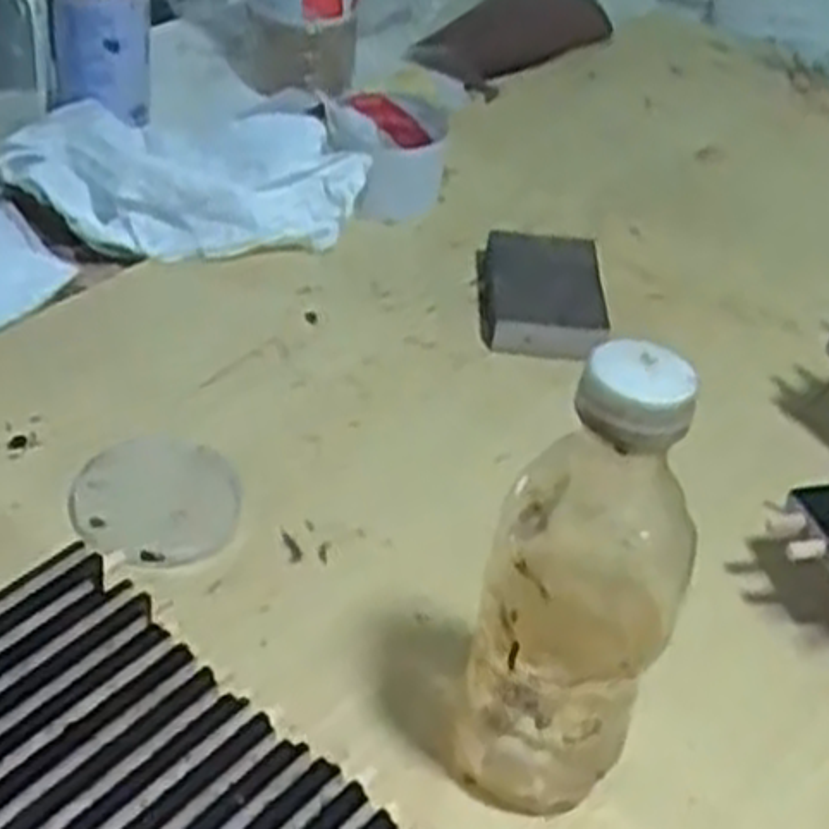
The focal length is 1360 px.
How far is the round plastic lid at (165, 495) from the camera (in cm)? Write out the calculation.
Opposite edges: (67, 502), (242, 502)
Physical span ≈ 8.7 cm
Apparent span = 242 - 67 = 175 px
Distance = focal length × physical span / apparent span = 1360 × 8.7 / 175 = 67.6 cm
